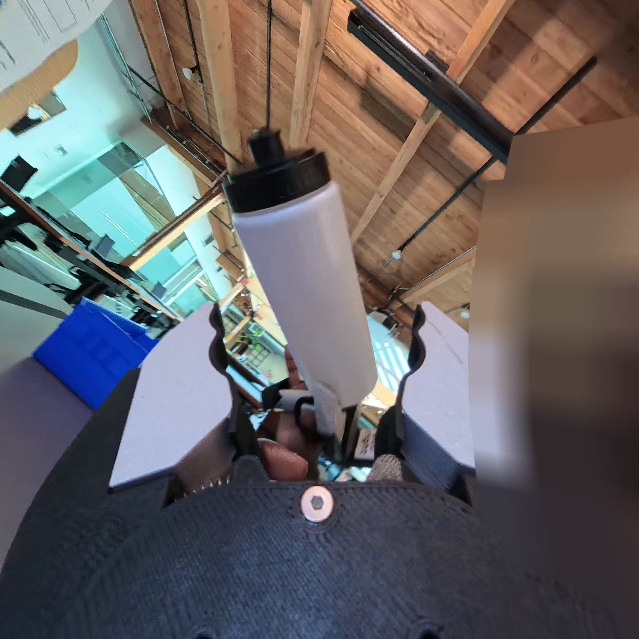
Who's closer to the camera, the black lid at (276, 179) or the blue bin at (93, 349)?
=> the black lid
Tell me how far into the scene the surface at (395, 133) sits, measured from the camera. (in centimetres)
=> 264.8 cm
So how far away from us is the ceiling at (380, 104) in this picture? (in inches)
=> 99.5 in
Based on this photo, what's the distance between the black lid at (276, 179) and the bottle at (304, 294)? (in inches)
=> 2.7 in
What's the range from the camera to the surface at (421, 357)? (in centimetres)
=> 9.0 cm
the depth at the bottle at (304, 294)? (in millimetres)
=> 177 mm
